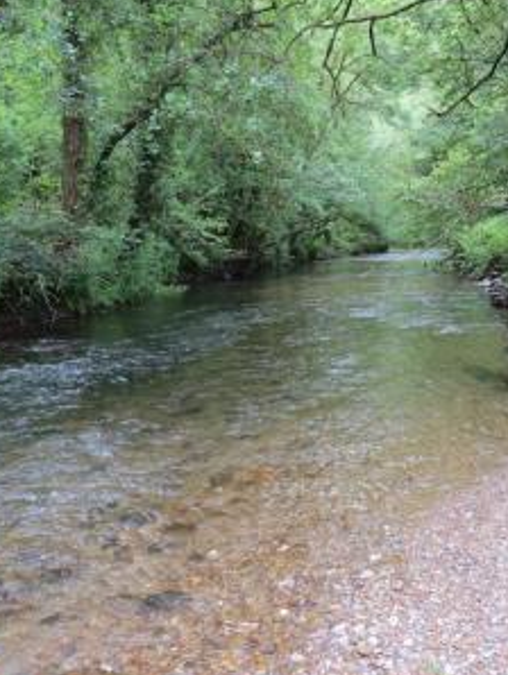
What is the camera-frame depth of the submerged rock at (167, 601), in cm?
357.2
